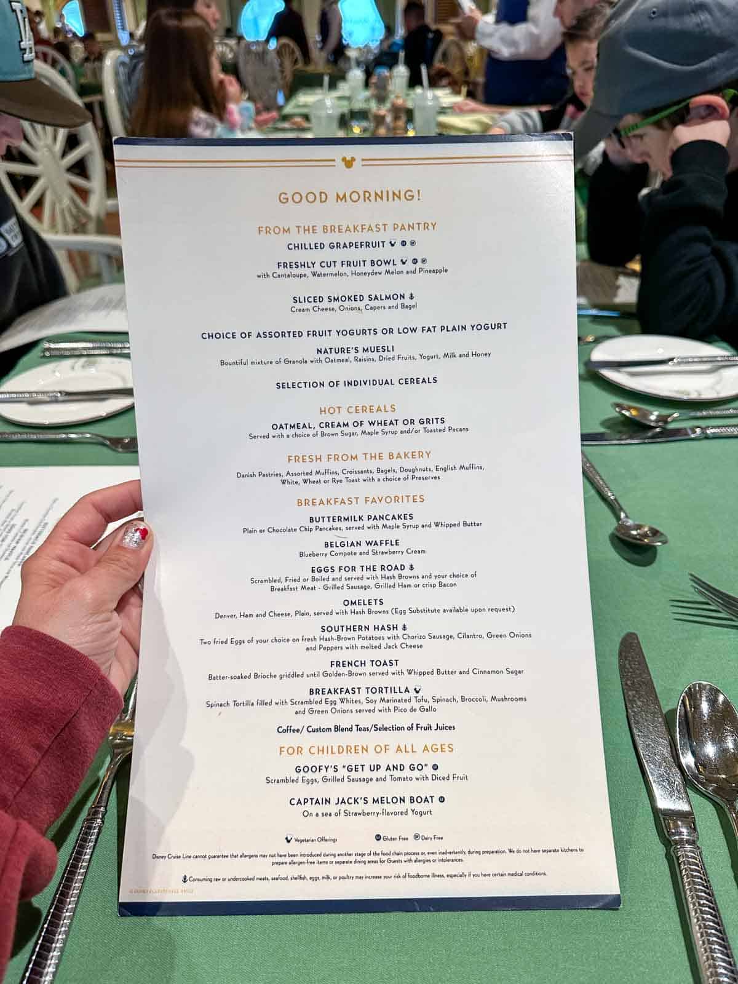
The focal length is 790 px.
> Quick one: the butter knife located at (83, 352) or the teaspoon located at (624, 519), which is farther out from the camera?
The butter knife
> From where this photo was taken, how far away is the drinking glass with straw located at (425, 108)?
193.2 centimeters
